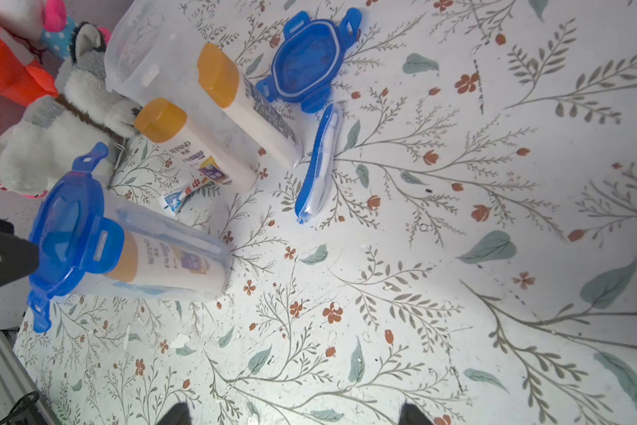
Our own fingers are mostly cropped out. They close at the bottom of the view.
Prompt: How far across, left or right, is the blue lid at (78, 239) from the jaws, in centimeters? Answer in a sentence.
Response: To be in line with the blue lid at (78, 239), the fingertips should slide 14.1cm left.

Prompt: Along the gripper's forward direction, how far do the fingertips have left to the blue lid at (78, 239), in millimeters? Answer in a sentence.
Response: The approach-axis offset between the TCP and the blue lid at (78, 239) is 111mm.

